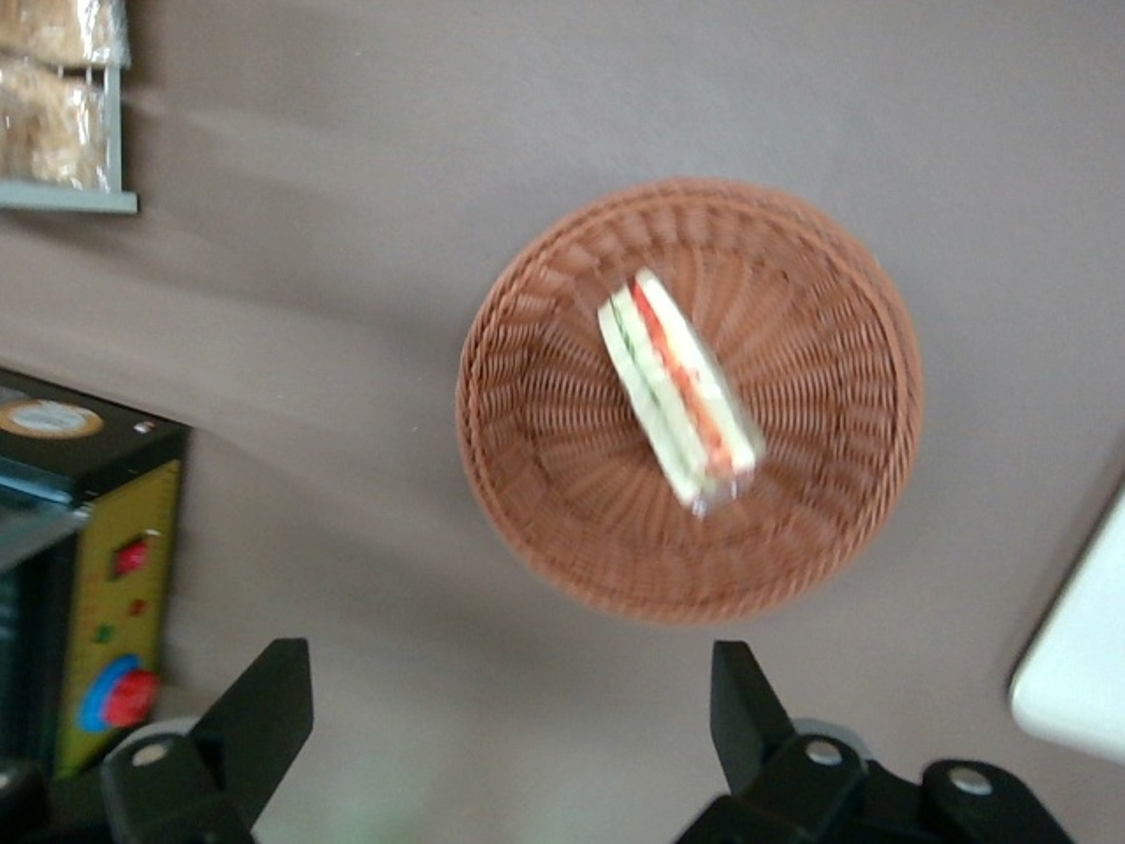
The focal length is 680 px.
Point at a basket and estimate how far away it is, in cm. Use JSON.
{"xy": [526, 459], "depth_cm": 49.0}
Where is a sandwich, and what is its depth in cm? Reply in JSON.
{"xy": [675, 401], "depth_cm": 38.8}
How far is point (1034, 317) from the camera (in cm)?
45.2
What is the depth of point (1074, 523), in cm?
49.0
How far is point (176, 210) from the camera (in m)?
0.48
